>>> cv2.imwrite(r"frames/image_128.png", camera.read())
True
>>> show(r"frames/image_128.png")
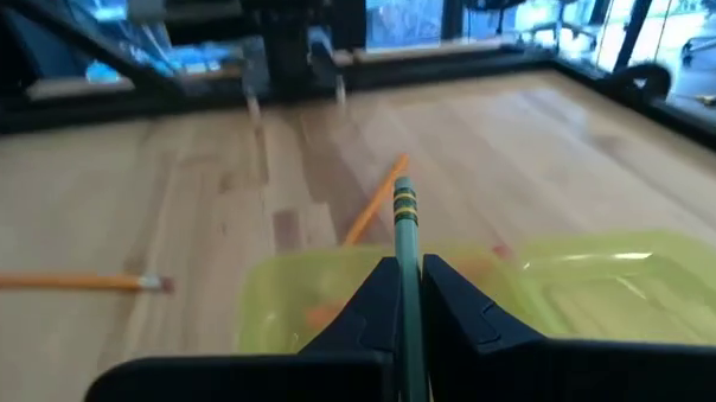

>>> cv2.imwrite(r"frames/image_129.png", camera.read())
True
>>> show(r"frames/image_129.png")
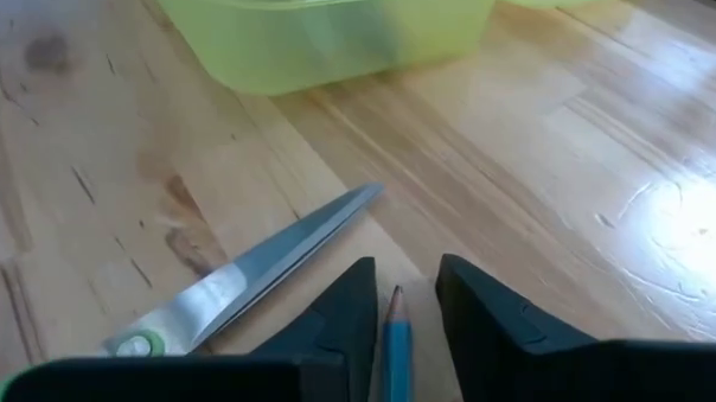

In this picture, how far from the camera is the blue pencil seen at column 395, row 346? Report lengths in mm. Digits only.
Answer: 88
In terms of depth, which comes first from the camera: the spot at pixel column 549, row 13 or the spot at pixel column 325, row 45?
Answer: spot at pixel column 325, row 45
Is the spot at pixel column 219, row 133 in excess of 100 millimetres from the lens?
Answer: yes
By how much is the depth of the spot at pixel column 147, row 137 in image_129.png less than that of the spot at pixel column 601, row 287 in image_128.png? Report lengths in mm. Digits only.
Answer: 106
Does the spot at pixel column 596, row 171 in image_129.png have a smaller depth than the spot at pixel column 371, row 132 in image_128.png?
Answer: yes
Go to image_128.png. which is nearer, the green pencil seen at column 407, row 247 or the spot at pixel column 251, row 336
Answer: green pencil seen at column 407, row 247
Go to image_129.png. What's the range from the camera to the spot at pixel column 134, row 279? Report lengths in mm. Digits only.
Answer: 99
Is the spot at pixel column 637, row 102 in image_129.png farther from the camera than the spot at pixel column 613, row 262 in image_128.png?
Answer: no
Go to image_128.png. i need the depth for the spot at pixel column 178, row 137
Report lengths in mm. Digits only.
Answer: 426
